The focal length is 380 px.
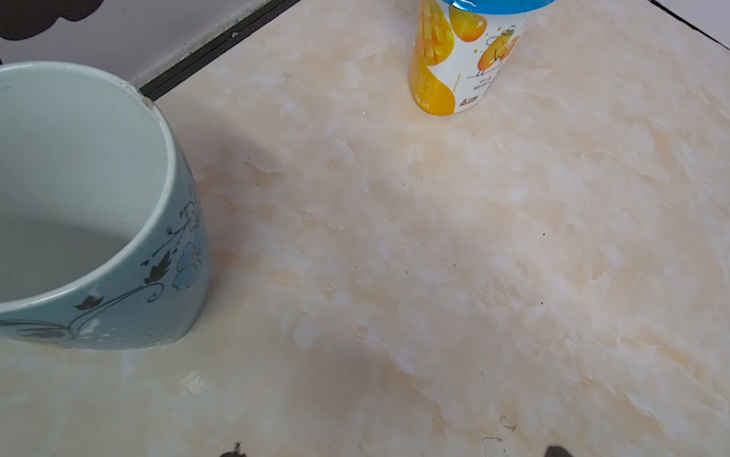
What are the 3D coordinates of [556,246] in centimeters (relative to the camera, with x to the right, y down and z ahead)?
(13.2, 1.2, 25.4)

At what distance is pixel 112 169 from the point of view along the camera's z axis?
0.555 feet

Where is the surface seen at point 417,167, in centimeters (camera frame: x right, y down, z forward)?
(3.8, -3.9, 27.0)

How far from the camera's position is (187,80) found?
0.922 feet

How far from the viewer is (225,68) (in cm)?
29.0

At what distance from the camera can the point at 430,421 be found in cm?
19.5

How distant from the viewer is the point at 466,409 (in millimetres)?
199

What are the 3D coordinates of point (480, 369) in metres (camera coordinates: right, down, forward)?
(0.067, 0.076, 0.210)

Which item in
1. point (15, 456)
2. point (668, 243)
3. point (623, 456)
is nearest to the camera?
point (15, 456)

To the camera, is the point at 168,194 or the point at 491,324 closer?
the point at 168,194

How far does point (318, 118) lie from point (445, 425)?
8.04 inches

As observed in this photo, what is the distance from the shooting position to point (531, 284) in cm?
23.9

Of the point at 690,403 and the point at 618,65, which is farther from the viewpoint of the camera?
the point at 618,65

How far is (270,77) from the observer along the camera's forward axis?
291 mm

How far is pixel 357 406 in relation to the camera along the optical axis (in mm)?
195

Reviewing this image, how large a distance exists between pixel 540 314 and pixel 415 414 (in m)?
0.099

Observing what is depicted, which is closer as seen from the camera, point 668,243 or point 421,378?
point 421,378

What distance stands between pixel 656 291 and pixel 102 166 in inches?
12.80

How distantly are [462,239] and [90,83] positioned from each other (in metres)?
0.198

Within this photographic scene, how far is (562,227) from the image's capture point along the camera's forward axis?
0.859 feet

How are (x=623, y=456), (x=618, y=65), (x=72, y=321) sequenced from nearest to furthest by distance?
(x=72, y=321) < (x=623, y=456) < (x=618, y=65)

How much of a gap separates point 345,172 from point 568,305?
0.167m

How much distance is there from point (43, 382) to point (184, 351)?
62 millimetres
